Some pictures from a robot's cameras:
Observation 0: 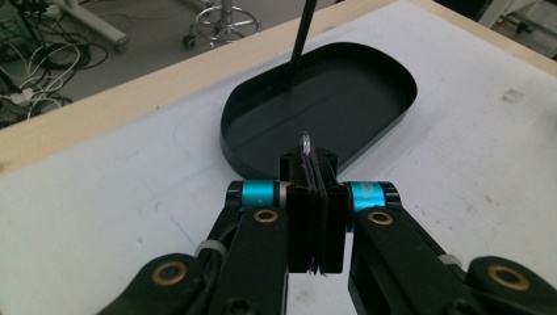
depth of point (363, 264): 7 cm
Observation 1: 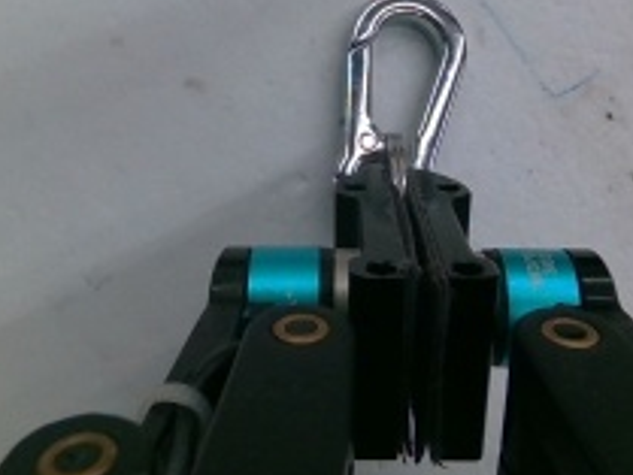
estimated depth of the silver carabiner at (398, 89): 13 cm
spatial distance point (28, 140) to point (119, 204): 2 cm
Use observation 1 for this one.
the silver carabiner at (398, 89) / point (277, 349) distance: 8 cm
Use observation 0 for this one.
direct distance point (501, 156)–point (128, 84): 51 cm
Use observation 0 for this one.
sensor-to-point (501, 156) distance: 38 cm
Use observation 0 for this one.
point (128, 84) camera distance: 38 cm
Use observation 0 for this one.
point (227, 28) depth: 149 cm
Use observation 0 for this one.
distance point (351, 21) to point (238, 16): 135 cm
